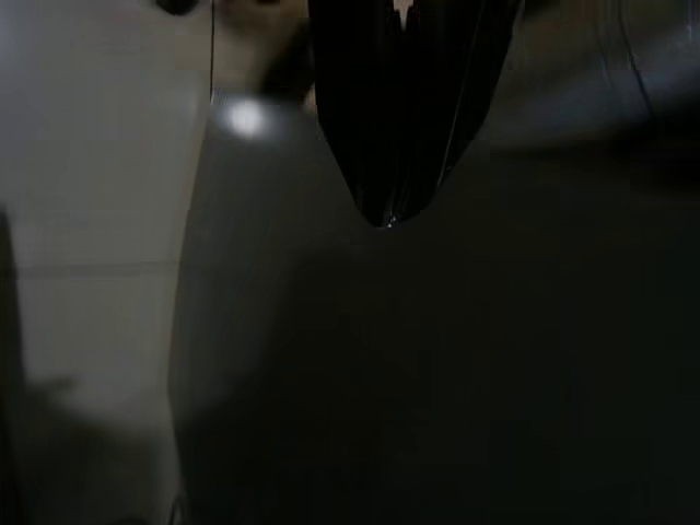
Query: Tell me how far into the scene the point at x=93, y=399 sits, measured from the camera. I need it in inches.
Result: About 31 inches.
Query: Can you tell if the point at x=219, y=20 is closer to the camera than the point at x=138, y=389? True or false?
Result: True.
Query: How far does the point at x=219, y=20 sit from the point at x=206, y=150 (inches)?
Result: About 7 inches.
